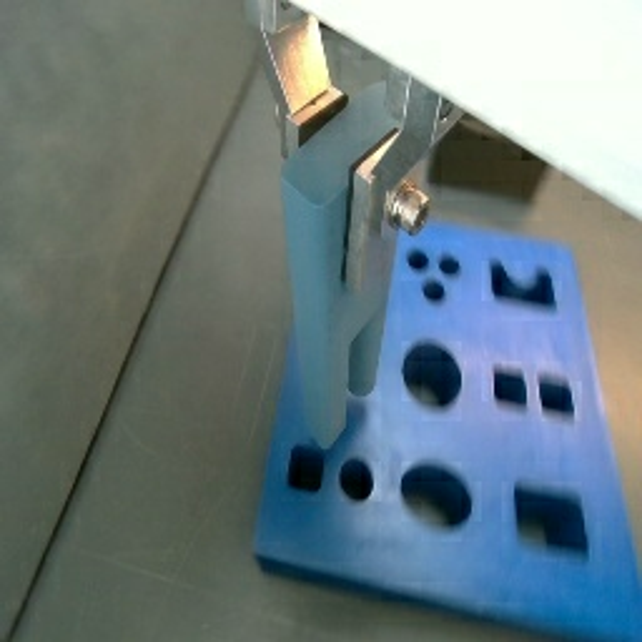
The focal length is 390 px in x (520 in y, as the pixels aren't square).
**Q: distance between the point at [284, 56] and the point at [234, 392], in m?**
0.250 m

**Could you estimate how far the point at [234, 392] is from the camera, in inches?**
13.3 in

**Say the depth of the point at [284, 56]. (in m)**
0.120 m

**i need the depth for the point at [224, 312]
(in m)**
0.374 m

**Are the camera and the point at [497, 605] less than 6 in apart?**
No

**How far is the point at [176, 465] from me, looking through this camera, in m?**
0.310 m

